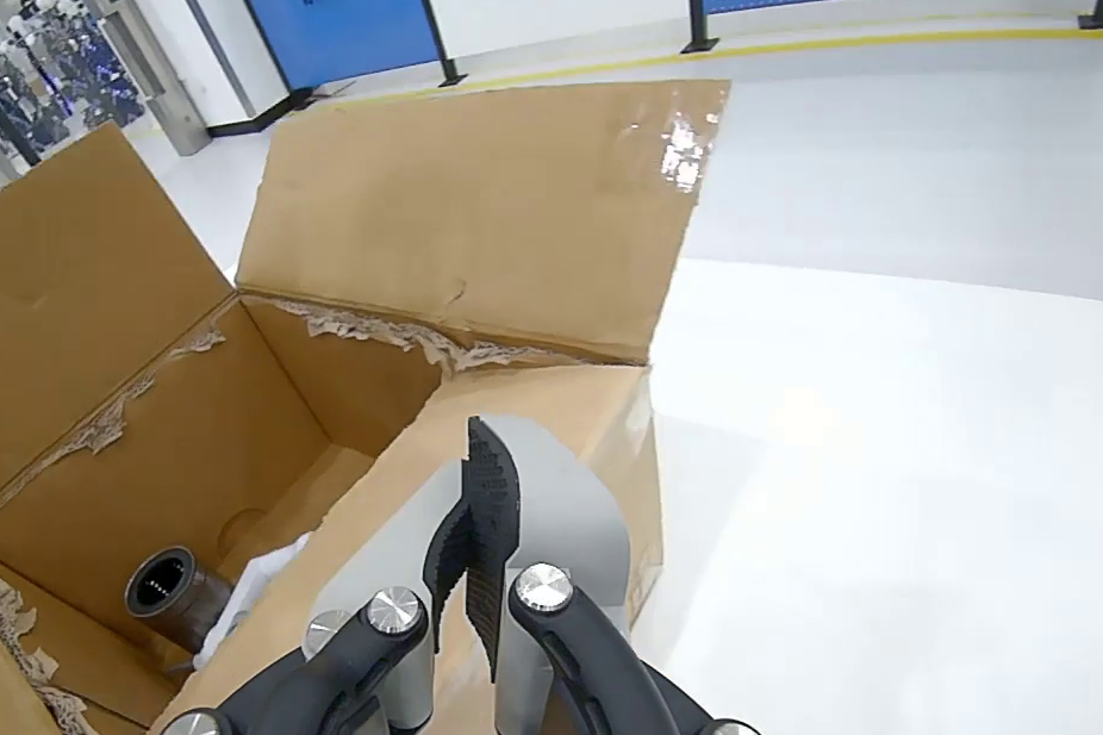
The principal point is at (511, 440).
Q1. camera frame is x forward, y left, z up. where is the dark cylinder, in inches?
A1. 13.5, 7.0, -3.3

